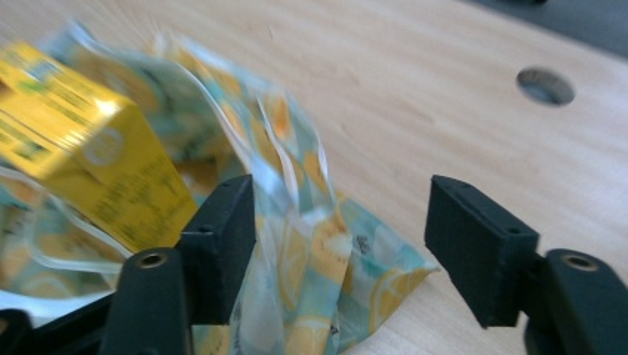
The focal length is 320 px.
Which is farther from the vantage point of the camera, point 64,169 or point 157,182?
point 157,182

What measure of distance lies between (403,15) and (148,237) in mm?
324

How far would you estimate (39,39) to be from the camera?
300mm

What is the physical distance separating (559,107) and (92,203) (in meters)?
0.34

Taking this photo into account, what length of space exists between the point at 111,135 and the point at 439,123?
8.95 inches

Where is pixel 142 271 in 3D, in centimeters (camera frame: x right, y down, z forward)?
(-3.3, 1.8, 6.2)

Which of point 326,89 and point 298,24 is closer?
point 326,89

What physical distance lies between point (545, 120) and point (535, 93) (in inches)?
1.25

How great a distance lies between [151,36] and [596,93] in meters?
0.41

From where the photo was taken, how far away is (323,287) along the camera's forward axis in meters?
0.16

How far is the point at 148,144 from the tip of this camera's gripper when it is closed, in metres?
0.09

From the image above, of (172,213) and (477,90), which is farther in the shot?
(477,90)

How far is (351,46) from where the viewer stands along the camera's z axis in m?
0.31

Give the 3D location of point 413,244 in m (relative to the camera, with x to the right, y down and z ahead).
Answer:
(0.064, 0.043, 0.205)

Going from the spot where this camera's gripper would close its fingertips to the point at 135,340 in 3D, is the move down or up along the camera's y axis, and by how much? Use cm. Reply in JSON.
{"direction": "down", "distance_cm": 1.8}

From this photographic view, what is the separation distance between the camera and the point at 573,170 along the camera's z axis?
0.785 feet

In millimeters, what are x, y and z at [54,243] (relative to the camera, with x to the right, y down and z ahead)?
(-142, 36, 175)

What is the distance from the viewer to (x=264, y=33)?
317mm

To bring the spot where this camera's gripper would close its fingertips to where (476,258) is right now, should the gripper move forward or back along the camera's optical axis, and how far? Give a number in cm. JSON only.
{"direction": "back", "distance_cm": 3.5}

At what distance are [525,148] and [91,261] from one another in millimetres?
303

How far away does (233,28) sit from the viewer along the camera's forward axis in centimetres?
31.9

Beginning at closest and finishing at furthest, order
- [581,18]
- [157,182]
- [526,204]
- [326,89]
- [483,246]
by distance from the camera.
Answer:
[483,246] → [157,182] → [526,204] → [326,89] → [581,18]

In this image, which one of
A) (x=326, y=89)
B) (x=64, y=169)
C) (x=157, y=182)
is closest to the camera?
(x=64, y=169)

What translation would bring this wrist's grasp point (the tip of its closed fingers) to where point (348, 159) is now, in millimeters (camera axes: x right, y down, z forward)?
(17, -20, 127)

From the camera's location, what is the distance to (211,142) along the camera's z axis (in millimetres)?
211

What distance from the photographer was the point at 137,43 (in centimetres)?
30.2

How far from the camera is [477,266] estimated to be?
0.08 meters
